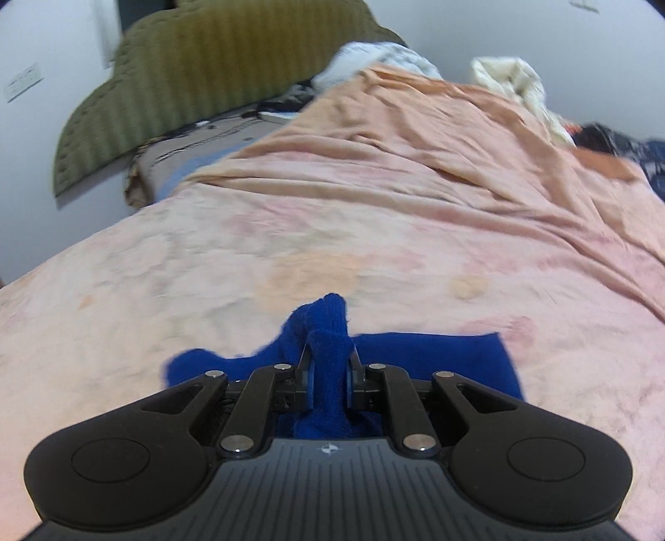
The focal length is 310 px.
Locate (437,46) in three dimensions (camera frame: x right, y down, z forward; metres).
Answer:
(0.662, -1.457, 1.480)

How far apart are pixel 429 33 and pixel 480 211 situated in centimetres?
191.8

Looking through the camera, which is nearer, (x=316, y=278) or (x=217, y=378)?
(x=217, y=378)

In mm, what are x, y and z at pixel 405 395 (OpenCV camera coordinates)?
(20, 31, 79)

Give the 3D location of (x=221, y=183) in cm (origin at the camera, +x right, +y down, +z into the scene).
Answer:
(-18.0, -15.5, 47.3)

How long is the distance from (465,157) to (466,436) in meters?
0.425

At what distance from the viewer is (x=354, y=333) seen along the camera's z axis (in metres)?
0.241

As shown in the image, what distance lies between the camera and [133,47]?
723mm

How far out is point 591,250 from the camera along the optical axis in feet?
0.847

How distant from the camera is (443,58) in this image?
4.972 feet

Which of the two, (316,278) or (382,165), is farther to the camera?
(382,165)

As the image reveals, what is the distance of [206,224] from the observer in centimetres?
39.8

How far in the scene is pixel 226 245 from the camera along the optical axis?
35.4cm

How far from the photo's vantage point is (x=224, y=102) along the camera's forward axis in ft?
3.571

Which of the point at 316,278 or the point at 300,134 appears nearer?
the point at 316,278

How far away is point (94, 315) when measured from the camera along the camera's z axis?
29.0 cm

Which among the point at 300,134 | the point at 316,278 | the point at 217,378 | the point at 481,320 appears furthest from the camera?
the point at 300,134

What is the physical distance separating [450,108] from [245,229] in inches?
17.06

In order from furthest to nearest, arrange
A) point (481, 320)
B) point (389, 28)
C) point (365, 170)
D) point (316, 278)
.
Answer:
point (389, 28) > point (365, 170) > point (316, 278) > point (481, 320)

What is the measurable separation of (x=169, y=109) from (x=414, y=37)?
60.99 inches

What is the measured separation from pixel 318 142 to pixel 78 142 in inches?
38.69

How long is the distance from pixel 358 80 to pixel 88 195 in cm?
105.5

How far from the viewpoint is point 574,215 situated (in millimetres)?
292
